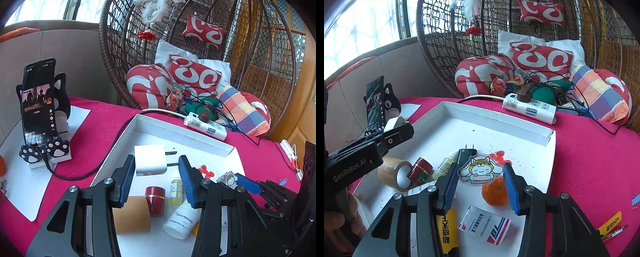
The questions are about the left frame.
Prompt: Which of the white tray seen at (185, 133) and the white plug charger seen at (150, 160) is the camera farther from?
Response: The white tray.

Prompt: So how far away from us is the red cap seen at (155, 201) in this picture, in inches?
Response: ~5.5 inches.

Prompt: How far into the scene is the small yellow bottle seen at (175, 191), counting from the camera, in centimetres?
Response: ~16.9 centimetres.

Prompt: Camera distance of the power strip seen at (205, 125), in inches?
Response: ~12.2 inches.

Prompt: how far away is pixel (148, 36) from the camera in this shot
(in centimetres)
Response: ~37.7 centimetres.

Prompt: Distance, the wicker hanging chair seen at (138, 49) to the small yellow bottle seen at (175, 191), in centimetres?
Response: ~59.1 centimetres.

